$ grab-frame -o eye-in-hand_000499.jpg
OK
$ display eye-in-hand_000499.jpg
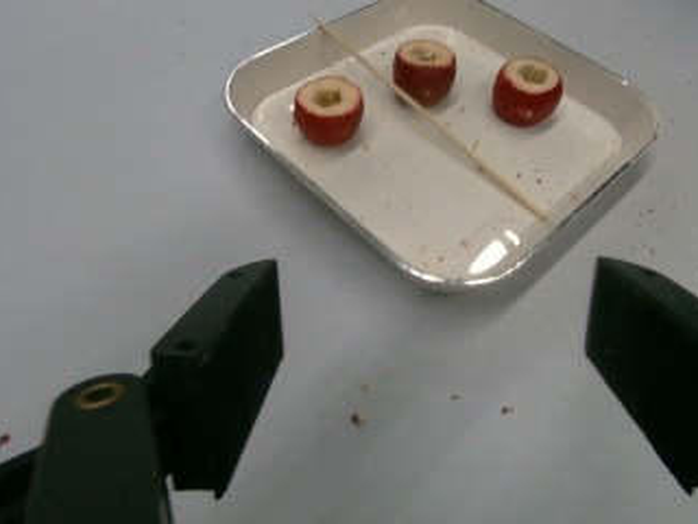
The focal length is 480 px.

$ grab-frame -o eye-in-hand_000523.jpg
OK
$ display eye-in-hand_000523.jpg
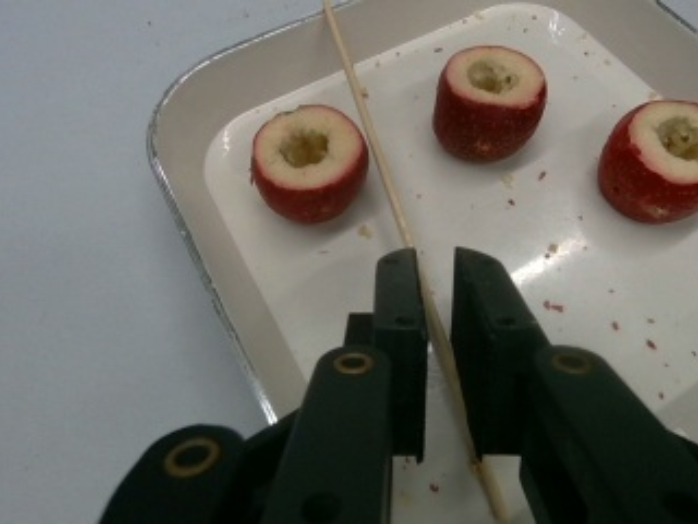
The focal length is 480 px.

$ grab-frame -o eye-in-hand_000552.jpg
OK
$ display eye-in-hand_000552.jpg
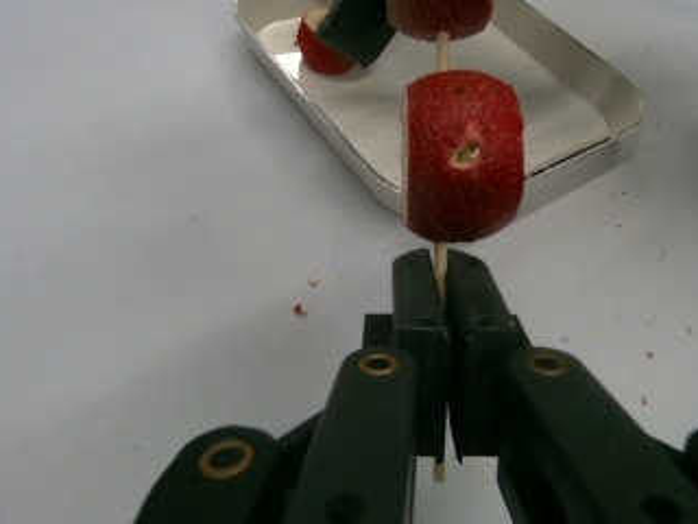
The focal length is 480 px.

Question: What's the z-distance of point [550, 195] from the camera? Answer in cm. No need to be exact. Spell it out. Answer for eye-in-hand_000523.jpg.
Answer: thirteen centimetres

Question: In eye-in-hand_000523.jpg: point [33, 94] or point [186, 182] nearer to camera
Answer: point [186, 182]

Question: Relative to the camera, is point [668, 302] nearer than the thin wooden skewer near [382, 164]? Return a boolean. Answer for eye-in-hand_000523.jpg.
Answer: true

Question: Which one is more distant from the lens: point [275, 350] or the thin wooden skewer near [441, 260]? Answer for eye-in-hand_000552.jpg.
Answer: point [275, 350]

